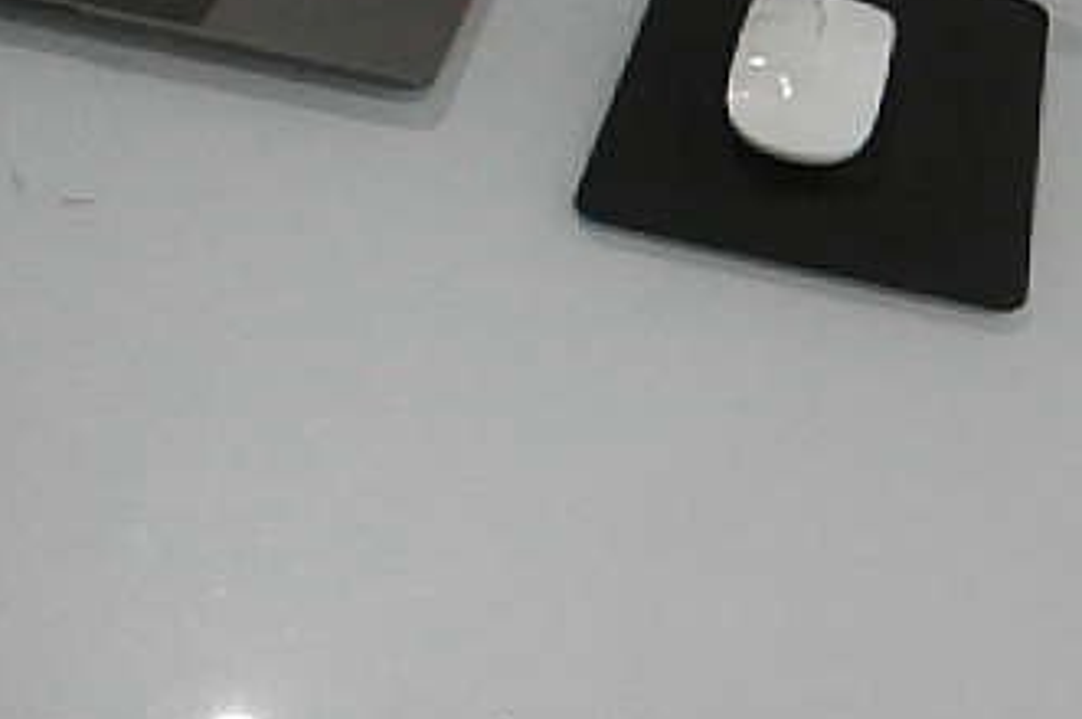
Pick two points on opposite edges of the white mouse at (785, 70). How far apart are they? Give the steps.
Real span ≈ 5.8 cm
Edges: (732, 57), (881, 95)
Span in the image = √((881 - 732)² + (95 - 57)²) = 154 px
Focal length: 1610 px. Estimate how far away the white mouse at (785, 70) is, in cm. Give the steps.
Distance from the camera = focal length · real span / span in the image = 1610 · 5.8 / 154 = 60.6 cm
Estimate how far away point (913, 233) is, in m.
0.586
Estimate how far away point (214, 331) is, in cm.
50.3
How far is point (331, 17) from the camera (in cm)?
60.3
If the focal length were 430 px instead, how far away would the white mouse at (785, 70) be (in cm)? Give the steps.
Distance from the camera = focal length · real span / span in the image = 430 · 5.8 / 154 = 16.2 cm
